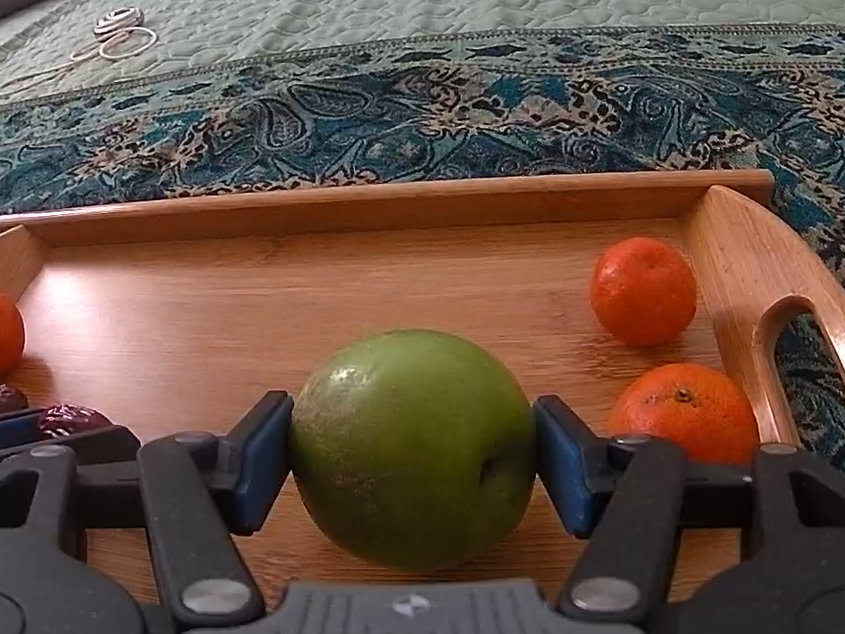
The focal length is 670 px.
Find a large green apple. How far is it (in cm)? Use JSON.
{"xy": [412, 447], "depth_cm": 11.5}
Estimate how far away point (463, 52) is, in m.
0.439
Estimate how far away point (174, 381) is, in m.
0.225
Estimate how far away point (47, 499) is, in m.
0.072
